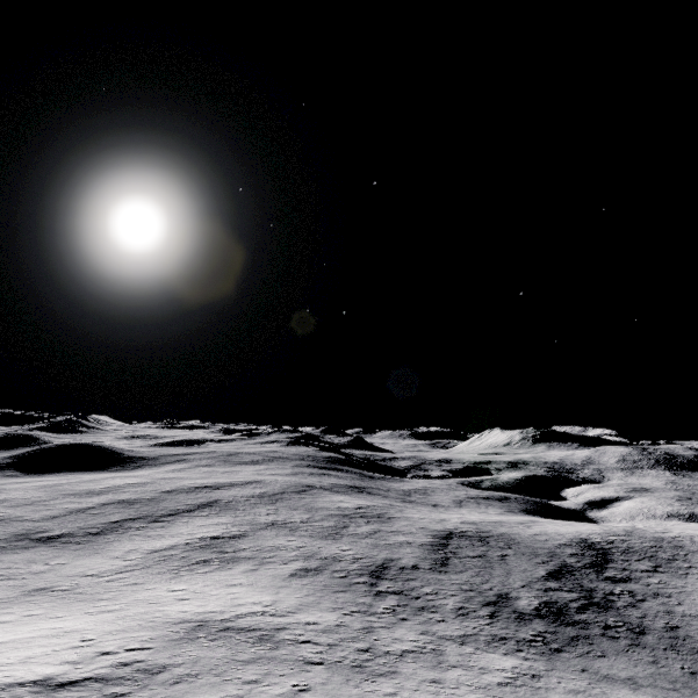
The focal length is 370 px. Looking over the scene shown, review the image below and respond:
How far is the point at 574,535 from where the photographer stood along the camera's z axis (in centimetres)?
5450

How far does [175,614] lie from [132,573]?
16591mm

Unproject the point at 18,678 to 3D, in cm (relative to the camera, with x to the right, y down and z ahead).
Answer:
(-1533, 1539, 1696)

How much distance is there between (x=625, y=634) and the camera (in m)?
29.6

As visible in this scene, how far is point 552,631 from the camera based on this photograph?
2941 cm

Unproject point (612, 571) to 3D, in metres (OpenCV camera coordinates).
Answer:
(29.57, 25.38, 41.86)

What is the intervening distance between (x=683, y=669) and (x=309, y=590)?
2754 centimetres

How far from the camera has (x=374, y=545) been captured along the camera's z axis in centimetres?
4684

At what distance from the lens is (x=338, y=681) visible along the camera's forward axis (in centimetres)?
1908

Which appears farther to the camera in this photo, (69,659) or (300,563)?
(300,563)

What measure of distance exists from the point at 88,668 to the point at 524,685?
23.9 m

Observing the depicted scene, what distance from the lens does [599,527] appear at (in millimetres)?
62311

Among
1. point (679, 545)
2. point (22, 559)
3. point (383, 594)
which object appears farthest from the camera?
point (679, 545)

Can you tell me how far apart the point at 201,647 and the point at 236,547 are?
26.2 m

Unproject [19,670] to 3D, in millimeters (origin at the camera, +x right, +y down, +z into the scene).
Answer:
(-15980, 15708, 17744)

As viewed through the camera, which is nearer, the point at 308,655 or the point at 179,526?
the point at 308,655

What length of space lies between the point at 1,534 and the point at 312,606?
51.2 meters

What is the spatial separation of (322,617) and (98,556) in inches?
1298

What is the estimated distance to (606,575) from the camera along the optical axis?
1609 inches

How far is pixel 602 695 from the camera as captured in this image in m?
22.1

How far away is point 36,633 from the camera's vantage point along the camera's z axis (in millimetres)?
22347

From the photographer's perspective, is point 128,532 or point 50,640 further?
point 128,532

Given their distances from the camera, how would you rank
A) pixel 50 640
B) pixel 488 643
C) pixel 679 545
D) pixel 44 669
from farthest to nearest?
pixel 679 545, pixel 488 643, pixel 50 640, pixel 44 669
